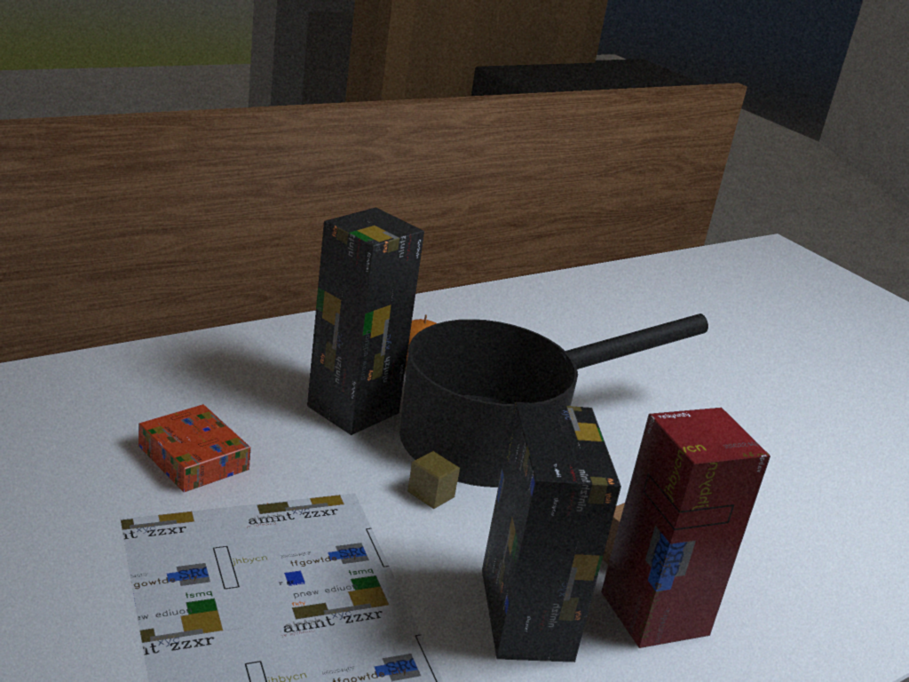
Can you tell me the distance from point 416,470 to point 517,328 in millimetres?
219

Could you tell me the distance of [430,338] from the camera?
1.126 metres

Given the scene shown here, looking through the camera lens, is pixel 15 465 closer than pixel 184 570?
No

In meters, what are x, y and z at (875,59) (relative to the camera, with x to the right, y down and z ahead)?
(2.090, -1.399, 5.403)

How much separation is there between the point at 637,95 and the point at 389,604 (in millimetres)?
1037

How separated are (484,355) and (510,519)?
0.350 meters

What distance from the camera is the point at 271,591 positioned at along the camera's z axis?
88.2 cm

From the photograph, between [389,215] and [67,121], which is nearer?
[389,215]

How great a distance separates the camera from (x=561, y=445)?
0.814m

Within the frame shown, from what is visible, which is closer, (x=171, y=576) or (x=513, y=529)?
(x=513, y=529)

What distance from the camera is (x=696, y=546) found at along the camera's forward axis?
33.28 inches

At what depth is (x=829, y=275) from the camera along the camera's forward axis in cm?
165.8

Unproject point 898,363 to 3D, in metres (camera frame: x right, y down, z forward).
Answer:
(0.580, 0.030, 1.422)

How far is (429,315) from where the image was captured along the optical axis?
1352 millimetres

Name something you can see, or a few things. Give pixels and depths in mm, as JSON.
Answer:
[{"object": "pot", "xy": [498, 377], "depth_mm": 1178}]

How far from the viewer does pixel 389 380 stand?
110.5 cm

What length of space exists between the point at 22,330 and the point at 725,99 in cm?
114.8

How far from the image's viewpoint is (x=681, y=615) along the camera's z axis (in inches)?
34.73
